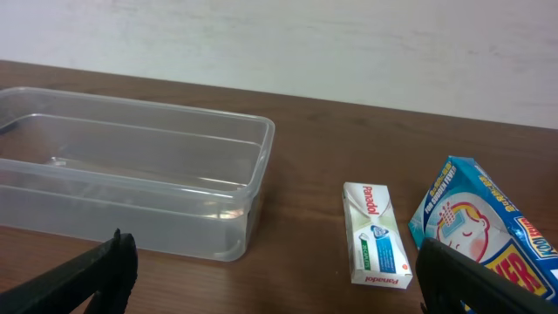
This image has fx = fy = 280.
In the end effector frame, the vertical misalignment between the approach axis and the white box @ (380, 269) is 126 mm down.
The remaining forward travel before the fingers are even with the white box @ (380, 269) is 117 mm.
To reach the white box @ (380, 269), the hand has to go right.
